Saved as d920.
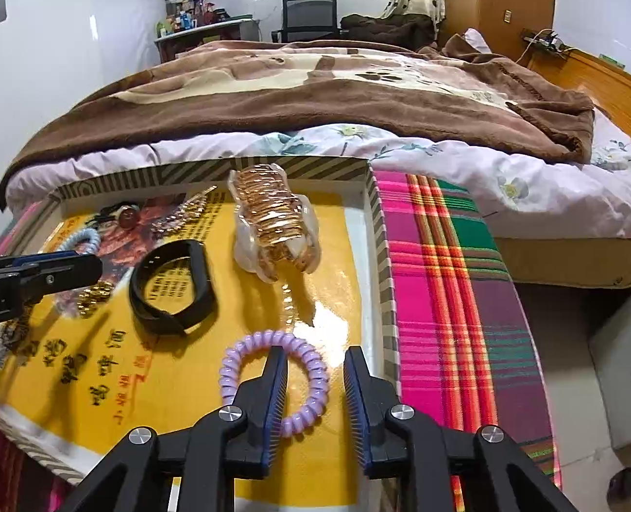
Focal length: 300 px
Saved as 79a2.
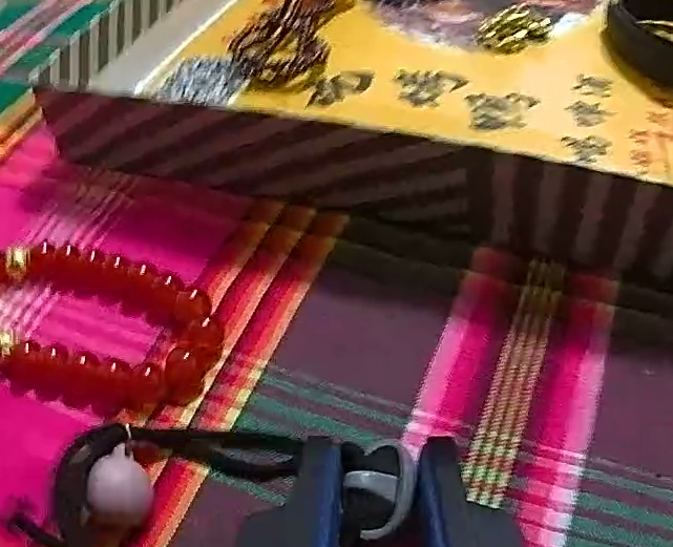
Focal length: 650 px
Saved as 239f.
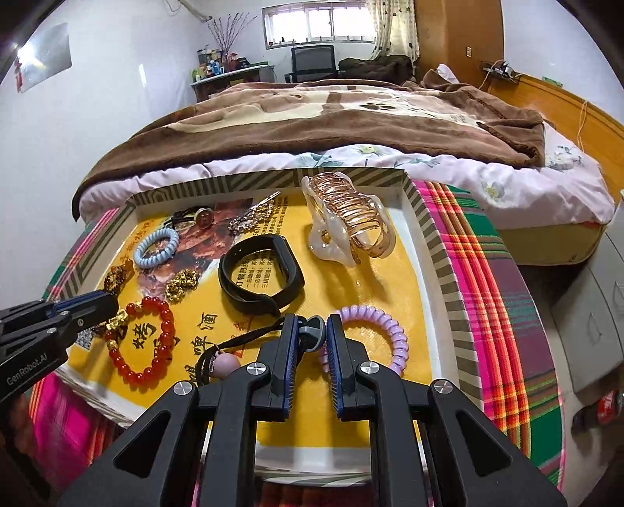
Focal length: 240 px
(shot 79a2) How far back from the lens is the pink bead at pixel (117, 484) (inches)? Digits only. 4.8
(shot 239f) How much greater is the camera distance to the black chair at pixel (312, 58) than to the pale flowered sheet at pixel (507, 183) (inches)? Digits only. 53.9
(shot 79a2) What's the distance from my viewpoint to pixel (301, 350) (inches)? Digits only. 6.0
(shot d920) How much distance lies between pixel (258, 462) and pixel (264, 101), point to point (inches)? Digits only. 24.9
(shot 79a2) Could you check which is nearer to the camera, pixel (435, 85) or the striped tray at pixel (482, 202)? striped tray at pixel (482, 202)
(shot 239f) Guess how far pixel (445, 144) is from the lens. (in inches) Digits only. 19.1
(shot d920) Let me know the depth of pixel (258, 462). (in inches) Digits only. 2.4
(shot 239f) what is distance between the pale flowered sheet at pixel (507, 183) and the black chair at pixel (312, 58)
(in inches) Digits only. 91.5
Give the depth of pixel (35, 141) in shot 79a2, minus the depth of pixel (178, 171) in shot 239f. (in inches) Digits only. -9.0
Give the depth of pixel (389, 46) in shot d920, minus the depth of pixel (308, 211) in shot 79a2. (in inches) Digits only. 46.5
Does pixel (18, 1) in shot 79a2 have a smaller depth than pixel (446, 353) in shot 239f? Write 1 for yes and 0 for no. 0
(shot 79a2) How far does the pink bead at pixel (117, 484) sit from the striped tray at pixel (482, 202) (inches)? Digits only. 4.2
